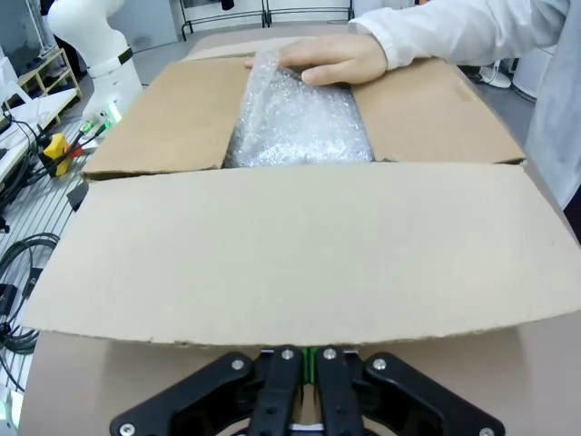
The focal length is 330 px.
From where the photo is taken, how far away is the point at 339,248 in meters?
0.172

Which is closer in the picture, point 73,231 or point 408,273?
point 408,273

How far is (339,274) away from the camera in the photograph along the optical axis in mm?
162

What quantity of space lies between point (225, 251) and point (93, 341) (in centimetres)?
18.3

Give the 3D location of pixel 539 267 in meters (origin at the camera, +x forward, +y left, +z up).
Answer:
(0.150, -0.147, -0.024)

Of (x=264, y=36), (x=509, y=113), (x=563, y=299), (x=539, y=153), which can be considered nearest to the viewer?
(x=563, y=299)

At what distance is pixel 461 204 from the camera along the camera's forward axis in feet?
0.599

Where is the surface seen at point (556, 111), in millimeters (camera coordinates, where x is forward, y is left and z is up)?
(344, -399, 173)

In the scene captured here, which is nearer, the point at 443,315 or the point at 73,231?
the point at 443,315

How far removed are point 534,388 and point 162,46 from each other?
169.83 inches

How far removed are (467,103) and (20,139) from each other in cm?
106.8

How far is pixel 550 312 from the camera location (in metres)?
0.130

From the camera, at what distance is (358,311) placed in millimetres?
147

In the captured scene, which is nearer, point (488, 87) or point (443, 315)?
point (443, 315)

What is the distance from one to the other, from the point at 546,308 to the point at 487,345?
0.107 metres

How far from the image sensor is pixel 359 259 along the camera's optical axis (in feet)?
0.547

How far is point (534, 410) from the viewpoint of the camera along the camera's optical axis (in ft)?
0.583

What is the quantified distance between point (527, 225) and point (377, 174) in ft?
0.352

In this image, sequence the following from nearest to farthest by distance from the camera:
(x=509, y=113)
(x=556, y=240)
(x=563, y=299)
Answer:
(x=563, y=299) < (x=556, y=240) < (x=509, y=113)

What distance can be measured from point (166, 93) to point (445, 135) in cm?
27.5

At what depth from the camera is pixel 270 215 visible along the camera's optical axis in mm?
188

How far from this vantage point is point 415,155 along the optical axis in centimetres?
23.2

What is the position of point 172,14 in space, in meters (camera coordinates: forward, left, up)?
(3.102, 1.402, 2.517)
